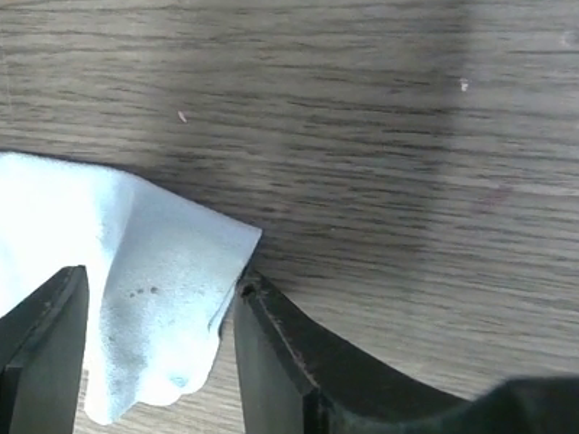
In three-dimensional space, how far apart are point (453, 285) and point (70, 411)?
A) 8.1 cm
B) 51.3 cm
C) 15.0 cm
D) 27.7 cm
A) 8.1 cm
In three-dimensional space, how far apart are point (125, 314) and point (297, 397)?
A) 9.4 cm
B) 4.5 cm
A) 9.4 cm
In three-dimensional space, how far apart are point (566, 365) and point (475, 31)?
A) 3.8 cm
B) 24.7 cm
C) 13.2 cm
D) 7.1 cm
D) 7.1 cm
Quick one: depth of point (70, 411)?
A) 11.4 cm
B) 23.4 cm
A) 11.4 cm
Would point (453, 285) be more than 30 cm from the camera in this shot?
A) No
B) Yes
A) No
